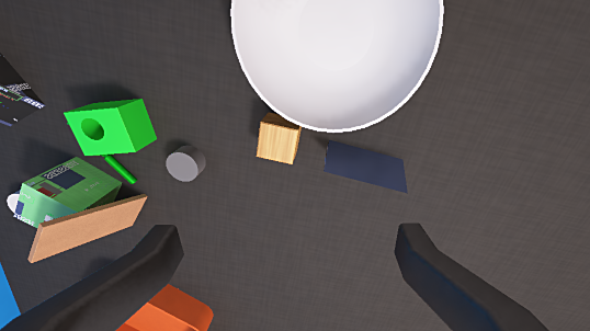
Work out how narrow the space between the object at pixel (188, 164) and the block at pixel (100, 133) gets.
~3 centimetres.
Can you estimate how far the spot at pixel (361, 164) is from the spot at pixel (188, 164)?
~22 centimetres.
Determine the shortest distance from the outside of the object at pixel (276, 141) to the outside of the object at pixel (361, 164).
~4 centimetres.
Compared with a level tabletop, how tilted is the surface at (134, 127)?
~90 degrees.
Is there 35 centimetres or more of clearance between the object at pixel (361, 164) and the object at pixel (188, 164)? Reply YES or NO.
NO.
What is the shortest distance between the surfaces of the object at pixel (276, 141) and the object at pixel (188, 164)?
~8 centimetres.
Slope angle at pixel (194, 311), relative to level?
~90 degrees.
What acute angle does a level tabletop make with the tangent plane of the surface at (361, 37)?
~0 degrees.
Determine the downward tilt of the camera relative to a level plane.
~64 degrees.
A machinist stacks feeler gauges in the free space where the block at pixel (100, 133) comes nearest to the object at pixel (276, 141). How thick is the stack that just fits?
~14 centimetres.
